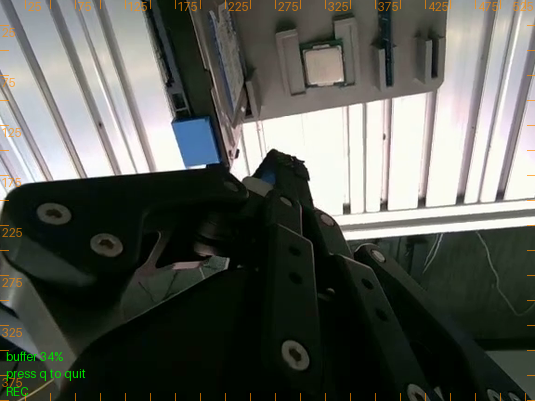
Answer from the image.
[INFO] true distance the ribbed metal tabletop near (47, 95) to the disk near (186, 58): 0.247 metres
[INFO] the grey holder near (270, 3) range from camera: 0.292 metres
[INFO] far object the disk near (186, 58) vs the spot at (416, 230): the spot at (416, 230)
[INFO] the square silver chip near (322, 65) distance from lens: 0.309 metres
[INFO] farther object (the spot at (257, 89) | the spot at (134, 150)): the spot at (134, 150)
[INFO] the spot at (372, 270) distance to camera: 0.104 metres
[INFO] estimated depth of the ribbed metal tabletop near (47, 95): 0.348 metres
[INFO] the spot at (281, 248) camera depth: 0.091 metres
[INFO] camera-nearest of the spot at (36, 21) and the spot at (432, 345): the spot at (432, 345)
